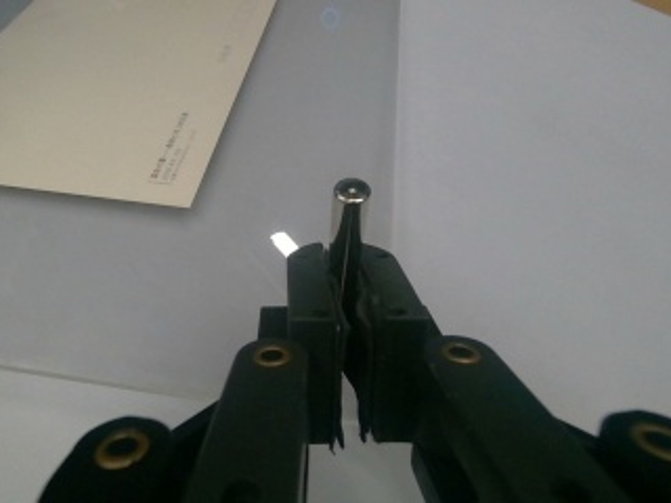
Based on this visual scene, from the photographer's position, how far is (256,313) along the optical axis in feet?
0.46

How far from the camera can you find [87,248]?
0.488 feet

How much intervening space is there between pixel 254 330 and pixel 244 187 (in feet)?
0.20

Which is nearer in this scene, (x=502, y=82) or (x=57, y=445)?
(x=57, y=445)

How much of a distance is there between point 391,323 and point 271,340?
0.02 m

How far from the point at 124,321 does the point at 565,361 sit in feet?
0.44

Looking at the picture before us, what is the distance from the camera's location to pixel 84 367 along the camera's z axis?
0.410ft

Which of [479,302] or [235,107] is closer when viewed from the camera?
[479,302]

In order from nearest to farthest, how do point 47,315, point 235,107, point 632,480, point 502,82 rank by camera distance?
point 632,480 → point 47,315 → point 235,107 → point 502,82

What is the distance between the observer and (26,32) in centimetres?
22.2

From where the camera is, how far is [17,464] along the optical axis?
0.357ft

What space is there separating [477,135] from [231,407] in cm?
17.5

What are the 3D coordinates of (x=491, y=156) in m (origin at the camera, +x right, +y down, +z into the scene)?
(0.064, -0.039, 0.194)

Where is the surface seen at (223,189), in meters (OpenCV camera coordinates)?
(-0.043, -0.023, 0.170)

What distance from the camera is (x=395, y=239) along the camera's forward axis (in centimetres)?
16.3

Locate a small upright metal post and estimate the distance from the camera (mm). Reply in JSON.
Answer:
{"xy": [349, 214], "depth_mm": 91}

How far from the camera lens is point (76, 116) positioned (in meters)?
0.19

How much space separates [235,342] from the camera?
13.4 centimetres
